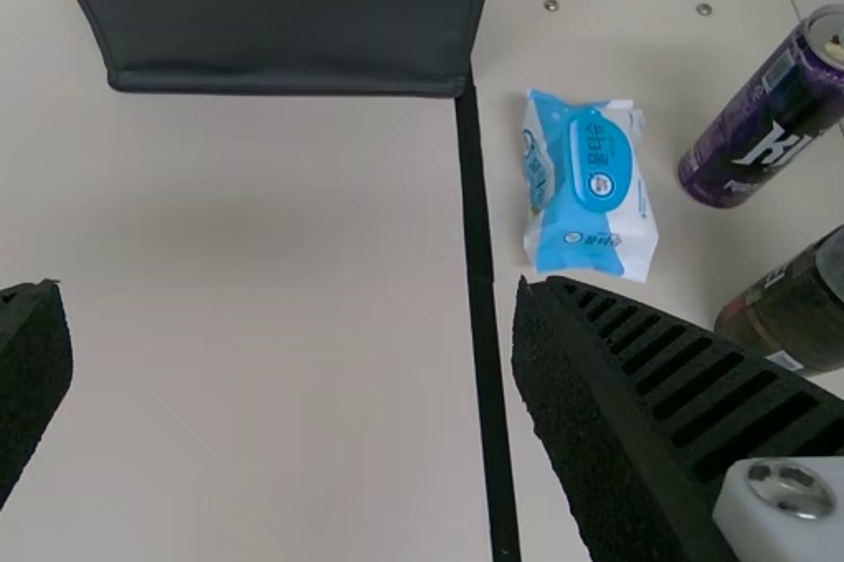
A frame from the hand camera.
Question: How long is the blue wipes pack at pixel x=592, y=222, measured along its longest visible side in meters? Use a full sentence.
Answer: The actual length of the blue wipes pack at pixel x=592, y=222 is close to 0.121 m.

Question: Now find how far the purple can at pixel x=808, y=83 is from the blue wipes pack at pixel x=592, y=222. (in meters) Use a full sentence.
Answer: As the crow flies, the blue wipes pack at pixel x=592, y=222 to the purple can at pixel x=808, y=83 is 0.147 m.

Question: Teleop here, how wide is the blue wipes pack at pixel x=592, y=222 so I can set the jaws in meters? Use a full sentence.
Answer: A gripper closing on the blue wipes pack at pixel x=592, y=222 needs an opening of about 0.081 m.

